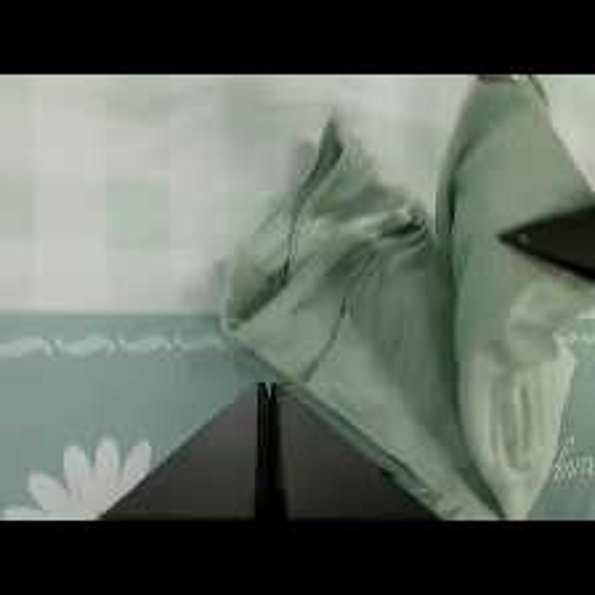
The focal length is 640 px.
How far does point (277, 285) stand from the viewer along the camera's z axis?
0.406 meters

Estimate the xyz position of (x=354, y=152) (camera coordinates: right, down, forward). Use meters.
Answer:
(0.053, -0.107, 0.441)

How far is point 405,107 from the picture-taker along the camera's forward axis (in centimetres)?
48.7

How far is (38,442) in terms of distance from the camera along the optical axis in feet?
1.053

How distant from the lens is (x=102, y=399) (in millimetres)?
342

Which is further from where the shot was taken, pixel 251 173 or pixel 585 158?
pixel 585 158

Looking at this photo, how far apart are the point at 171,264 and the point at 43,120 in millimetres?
102

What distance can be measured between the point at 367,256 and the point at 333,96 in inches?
4.61

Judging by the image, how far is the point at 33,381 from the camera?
323 millimetres

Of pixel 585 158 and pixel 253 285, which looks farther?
pixel 585 158

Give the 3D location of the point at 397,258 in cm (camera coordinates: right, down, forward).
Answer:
(8.1, -3.3, 43.2)

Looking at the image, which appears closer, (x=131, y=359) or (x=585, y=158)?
(x=131, y=359)

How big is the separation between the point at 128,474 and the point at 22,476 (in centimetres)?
5.5

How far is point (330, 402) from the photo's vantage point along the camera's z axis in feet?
1.378

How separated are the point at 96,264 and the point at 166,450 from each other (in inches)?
4.35

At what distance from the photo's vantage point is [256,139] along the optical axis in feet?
1.351

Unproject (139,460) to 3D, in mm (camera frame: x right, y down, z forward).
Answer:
(-75, 84, 350)

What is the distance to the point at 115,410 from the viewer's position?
34.5 cm

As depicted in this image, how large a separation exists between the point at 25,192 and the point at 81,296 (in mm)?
60

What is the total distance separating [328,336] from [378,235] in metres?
0.079

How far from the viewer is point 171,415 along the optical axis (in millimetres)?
363
